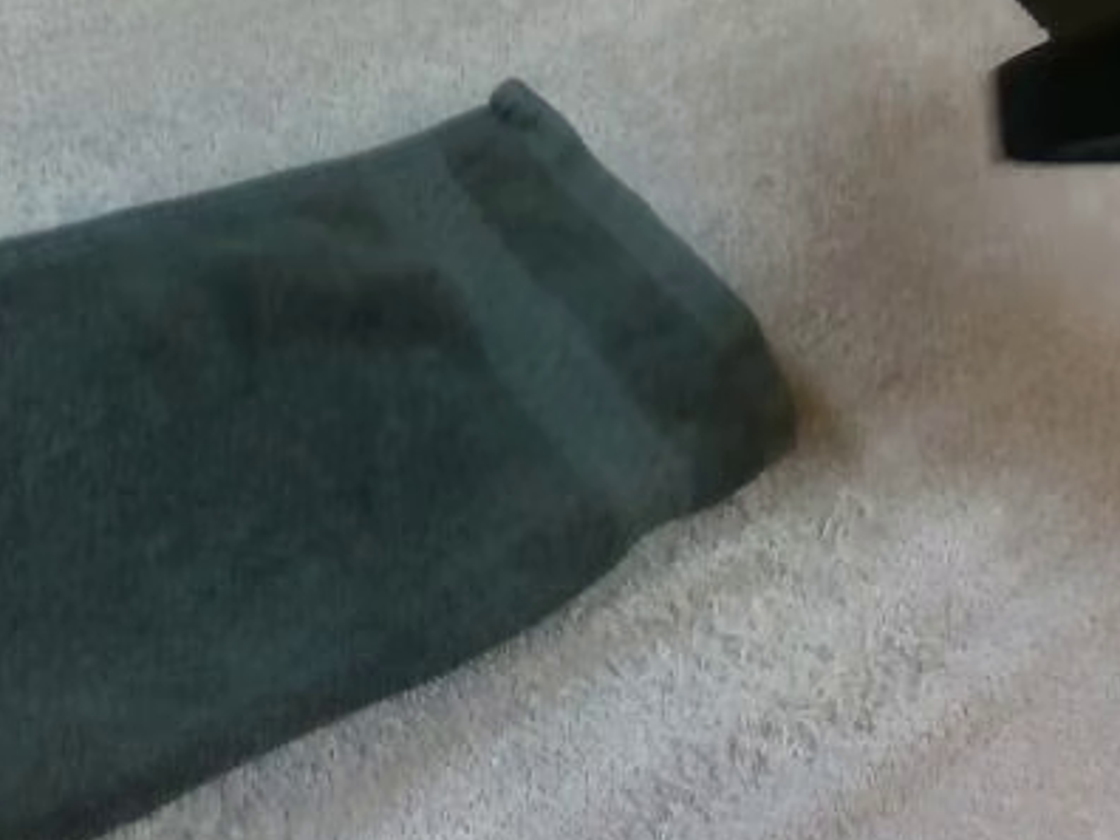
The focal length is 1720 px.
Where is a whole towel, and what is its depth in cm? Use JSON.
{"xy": [162, 507], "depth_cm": 39.3}
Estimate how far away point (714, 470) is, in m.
0.47
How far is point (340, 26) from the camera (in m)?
0.49
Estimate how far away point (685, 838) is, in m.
0.41
